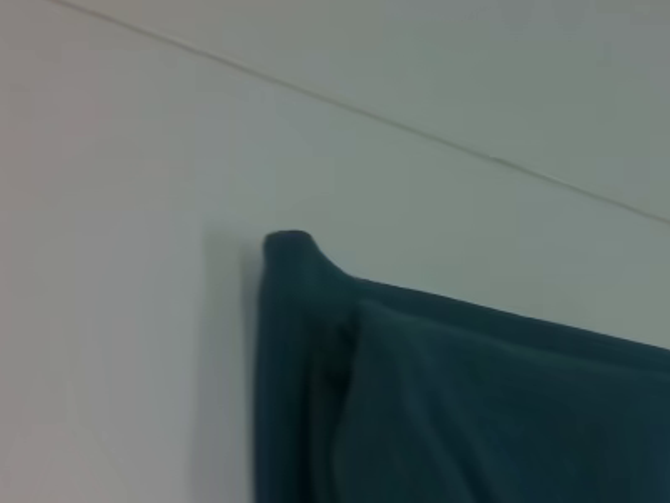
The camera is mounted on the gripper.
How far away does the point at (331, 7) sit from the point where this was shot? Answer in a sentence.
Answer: In this image, the depth of the point at (331, 7) is roughly 380 millimetres.
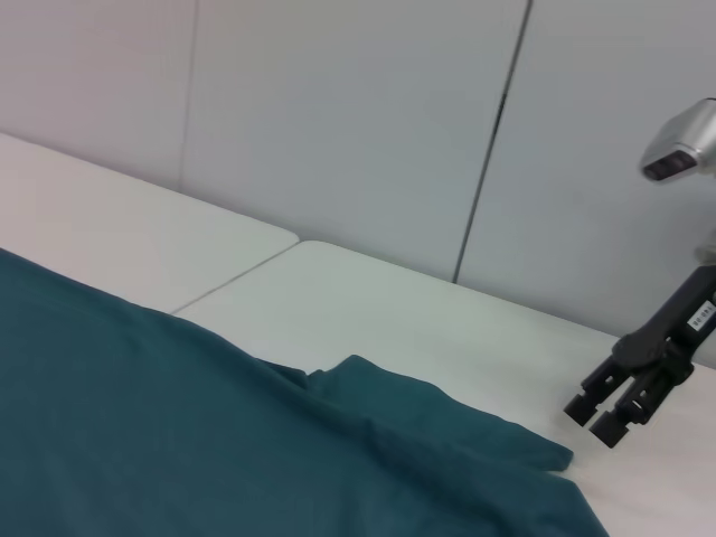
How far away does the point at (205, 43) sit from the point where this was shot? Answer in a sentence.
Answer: In this image, the depth of the point at (205, 43) is roughly 840 millimetres.
